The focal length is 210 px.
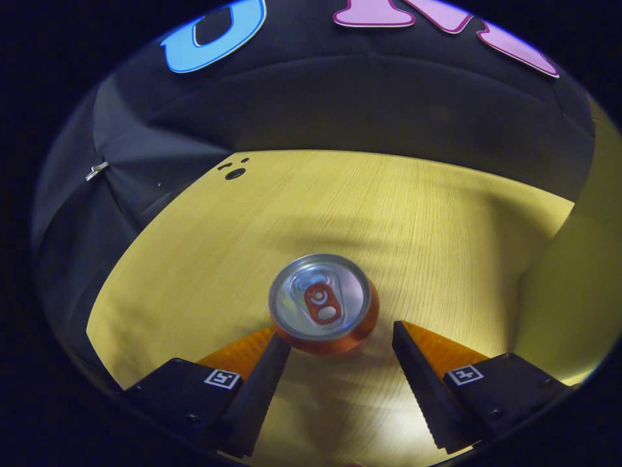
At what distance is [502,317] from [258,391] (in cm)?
24.6

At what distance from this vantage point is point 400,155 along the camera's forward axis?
0.392m

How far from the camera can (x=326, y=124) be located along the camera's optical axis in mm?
381

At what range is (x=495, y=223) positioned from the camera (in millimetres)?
226

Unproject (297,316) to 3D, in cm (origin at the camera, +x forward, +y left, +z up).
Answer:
(9.7, 0.8, -4.7)

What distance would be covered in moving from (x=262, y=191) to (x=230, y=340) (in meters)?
0.309

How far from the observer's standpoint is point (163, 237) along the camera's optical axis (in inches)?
14.85

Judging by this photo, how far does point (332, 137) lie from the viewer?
0.417 m

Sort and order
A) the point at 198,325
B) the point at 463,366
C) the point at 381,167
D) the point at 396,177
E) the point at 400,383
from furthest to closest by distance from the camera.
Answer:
the point at 381,167 > the point at 396,177 > the point at 198,325 > the point at 400,383 > the point at 463,366

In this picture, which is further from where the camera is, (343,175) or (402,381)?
(343,175)

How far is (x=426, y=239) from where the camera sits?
24.2 centimetres

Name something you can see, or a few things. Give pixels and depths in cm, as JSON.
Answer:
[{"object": "pop can", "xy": [324, 303], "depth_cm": 9.9}, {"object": "table", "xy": [416, 214], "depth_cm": 27.6}]

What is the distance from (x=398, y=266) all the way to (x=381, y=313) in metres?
0.068

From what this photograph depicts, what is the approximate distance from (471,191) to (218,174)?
1.989 ft

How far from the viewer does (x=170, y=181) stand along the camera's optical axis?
61.5 cm

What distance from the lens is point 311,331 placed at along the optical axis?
0.295 ft

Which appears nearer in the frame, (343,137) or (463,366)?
(463,366)

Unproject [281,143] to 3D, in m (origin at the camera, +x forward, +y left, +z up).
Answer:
(0.497, 0.083, 0.264)
